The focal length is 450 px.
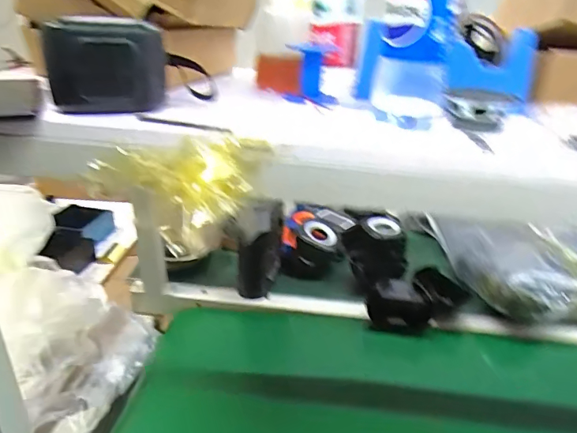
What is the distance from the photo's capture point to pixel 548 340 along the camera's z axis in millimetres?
920

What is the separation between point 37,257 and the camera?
88.7 cm

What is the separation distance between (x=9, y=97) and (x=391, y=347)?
77.6 centimetres

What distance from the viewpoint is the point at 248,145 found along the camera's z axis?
38.9cm

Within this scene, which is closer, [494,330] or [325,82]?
[325,82]

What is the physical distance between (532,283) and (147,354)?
767 millimetres

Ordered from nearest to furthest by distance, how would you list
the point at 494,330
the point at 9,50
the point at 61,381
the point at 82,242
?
the point at 9,50
the point at 61,381
the point at 494,330
the point at 82,242

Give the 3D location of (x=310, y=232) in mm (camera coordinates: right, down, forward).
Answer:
(54, 38, 1074)

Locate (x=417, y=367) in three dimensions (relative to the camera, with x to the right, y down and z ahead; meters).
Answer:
(0.270, 0.315, 0.944)

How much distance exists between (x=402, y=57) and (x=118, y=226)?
39.46 inches

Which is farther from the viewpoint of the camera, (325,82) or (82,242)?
(82,242)

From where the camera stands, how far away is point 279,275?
3.598 feet

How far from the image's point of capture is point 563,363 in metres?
0.944

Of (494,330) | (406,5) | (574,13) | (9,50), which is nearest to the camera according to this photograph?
(406,5)

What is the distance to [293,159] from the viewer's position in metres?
0.390

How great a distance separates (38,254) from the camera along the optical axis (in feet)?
2.911

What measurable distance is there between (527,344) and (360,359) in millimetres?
353

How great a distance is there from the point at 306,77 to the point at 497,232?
2.280ft

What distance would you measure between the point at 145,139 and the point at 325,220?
757mm

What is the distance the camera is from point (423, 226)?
4.022 ft

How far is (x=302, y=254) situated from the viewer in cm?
105.4

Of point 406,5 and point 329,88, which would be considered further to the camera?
point 329,88

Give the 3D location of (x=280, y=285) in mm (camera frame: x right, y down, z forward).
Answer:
(-19, 168, 1098)
